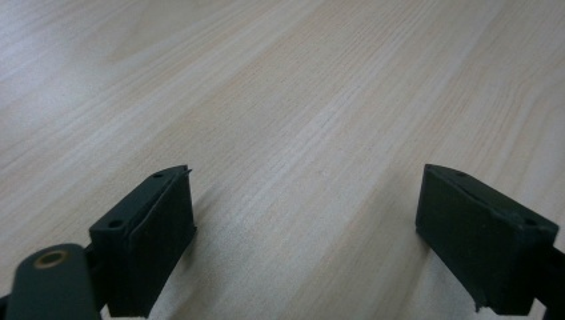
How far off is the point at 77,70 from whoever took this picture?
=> Maybe 13.8 cm.
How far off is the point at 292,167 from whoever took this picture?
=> Maybe 11.3 cm.
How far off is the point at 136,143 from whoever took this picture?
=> Maybe 11.8 cm.
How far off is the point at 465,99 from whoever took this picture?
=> Maybe 13.0 cm.
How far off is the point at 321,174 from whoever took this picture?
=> Maybe 11.2 cm.
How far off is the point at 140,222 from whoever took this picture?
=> Maybe 6.1 cm.
